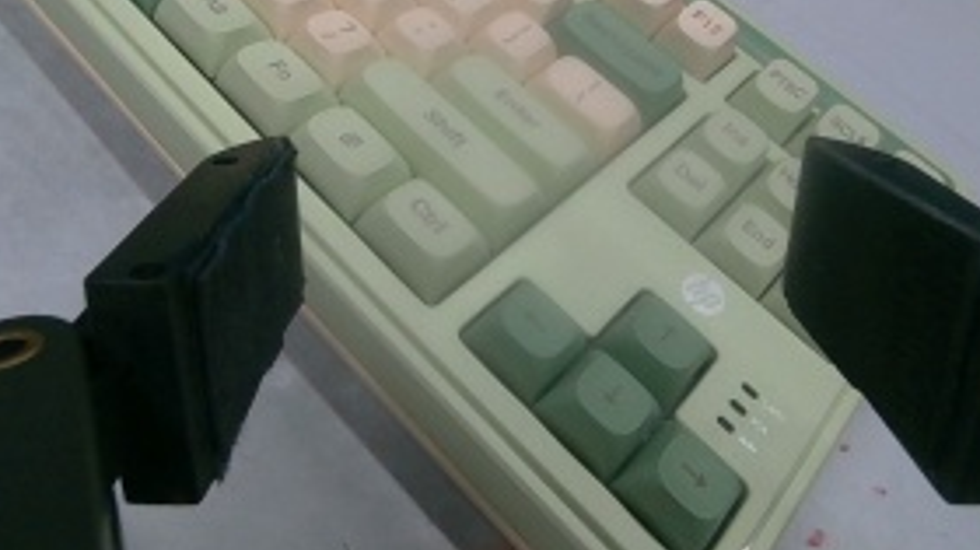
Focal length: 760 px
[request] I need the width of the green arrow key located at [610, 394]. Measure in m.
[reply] I'd say 0.017 meters.
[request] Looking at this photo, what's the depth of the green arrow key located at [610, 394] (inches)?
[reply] About 5.4 inches.
